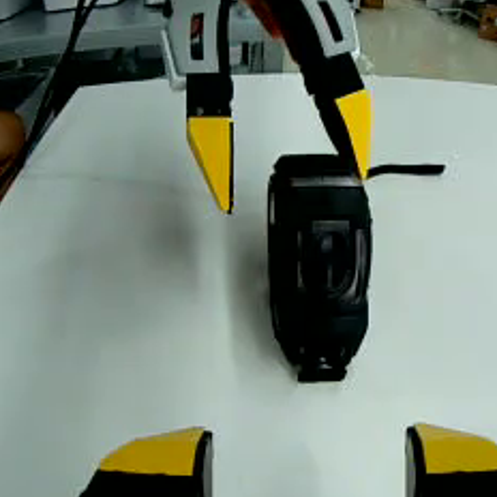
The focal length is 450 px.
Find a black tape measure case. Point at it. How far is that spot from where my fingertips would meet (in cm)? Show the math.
Where the fingertips would meet: pixel (329, 423), depth ≈ 12.5 cm
Black tape measure case: pixel (318, 200), depth ≈ 19.6 cm
Forward = object depth - fingertip depth = 19.6 - 12.5 = 7.1 cm
Right of the fingertips ≈ -0.3 cm
Down from the fingertips ≈ -6.9 cm
Distance = sqrt(forward^2 + right^2 + down^2) = sqrt(7.1^2 + (-0.3)^2 + (-6.9)^2) = 9.9 cm
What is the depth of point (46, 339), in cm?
20.8
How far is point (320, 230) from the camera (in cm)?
19.3
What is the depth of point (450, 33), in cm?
404.2
